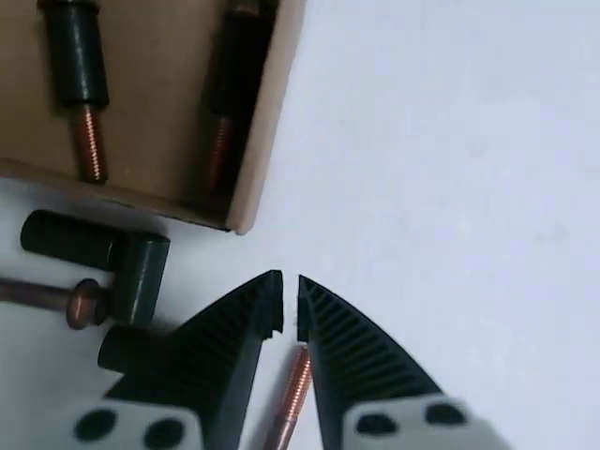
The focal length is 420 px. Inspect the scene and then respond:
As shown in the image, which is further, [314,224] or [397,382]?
[314,224]

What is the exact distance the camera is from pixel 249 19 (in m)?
0.162

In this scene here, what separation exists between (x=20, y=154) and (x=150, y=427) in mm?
146

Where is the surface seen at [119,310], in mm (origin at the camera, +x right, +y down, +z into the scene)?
(-71, 32, 161)

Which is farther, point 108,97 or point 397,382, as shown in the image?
point 108,97

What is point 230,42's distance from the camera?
16.2 cm

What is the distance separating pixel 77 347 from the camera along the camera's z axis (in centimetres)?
17.5

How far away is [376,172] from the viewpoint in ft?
0.572

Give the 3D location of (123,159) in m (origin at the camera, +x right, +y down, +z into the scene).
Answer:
(-0.075, -0.027, 0.172)

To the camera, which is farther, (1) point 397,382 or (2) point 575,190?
(2) point 575,190

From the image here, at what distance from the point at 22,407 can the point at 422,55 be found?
220 millimetres

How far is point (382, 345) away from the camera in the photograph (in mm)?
101

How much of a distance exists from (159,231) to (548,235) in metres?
0.162

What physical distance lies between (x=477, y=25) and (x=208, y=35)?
109 millimetres

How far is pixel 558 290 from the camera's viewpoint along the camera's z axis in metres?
0.181

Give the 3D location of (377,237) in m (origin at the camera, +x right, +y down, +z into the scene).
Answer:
(0.029, 0.005, 0.176)

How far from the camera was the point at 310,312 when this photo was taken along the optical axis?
0.381ft

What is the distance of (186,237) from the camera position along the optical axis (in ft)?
0.567

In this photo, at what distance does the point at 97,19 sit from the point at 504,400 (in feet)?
0.757

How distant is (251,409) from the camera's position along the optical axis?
0.181 metres

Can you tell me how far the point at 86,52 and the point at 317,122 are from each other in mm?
92
